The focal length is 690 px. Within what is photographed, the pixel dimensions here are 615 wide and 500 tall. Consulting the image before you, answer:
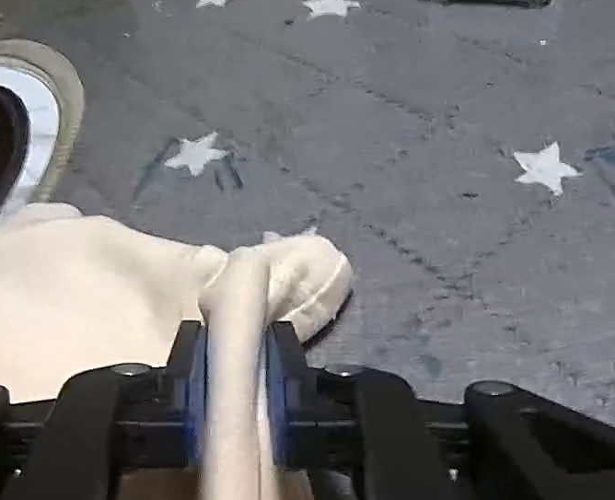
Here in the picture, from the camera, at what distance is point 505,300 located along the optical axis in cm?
18.2

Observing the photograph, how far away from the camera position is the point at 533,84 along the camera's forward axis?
24.9 cm

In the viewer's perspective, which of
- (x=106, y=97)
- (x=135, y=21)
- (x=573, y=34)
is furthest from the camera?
(x=135, y=21)

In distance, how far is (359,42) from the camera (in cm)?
29.2

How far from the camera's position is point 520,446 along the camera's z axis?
3.03 inches

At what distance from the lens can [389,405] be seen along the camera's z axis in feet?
0.30

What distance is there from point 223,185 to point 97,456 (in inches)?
6.83

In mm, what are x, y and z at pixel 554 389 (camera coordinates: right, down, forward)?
(61, 35, 160)

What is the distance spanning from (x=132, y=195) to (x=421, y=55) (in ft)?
0.43

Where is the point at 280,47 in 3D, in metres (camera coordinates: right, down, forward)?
(-0.012, -0.092, 0.302)

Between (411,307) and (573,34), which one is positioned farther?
(573,34)

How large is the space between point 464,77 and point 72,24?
24.4 cm

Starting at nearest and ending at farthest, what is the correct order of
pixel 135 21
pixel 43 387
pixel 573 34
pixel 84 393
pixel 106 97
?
pixel 84 393 < pixel 43 387 < pixel 573 34 < pixel 106 97 < pixel 135 21

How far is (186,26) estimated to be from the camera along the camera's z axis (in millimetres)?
339

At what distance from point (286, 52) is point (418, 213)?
12.3 centimetres

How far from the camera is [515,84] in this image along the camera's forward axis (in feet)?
0.82

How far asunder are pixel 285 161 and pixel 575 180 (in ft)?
0.33

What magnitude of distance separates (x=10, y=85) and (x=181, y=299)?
24.0 centimetres

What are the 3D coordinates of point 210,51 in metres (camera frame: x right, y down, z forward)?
(-0.045, -0.094, 0.314)

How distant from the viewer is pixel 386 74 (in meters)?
0.27

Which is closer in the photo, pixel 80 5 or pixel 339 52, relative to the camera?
pixel 339 52

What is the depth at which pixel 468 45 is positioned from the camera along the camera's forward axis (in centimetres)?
27.6

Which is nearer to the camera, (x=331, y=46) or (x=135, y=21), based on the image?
(x=331, y=46)
